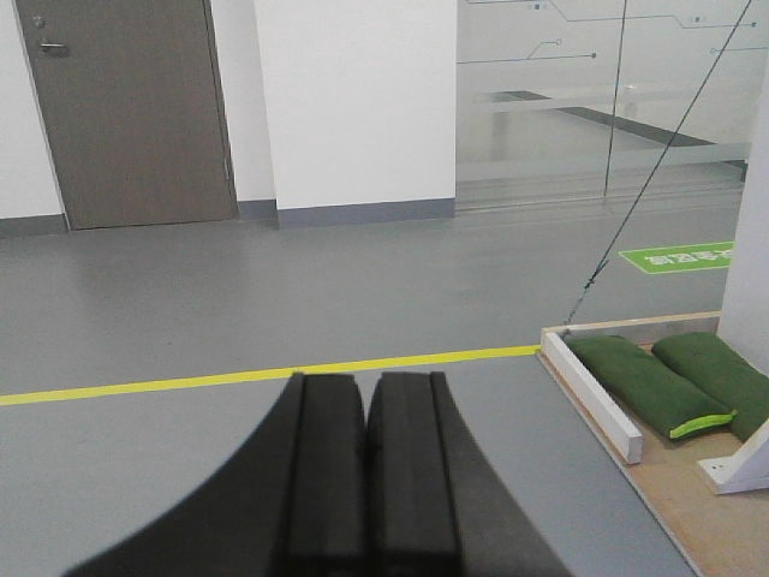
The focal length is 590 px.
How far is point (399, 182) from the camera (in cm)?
311.2
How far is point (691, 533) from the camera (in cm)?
117.8
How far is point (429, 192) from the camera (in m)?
3.152
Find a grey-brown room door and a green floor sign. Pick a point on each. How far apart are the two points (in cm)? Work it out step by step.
Grey-brown room door: pixel (126, 108), depth ≈ 307.1 cm
Green floor sign: pixel (678, 257), depth ≈ 252.7 cm
Offset across the image ≈ 266.0 cm
Depth offset = 307.1 − 252.7 = 54.4 cm
Straight-line distance = √(offset across the image² + depth offset²) = √(266.0² + 54.4²) = 271.5 cm
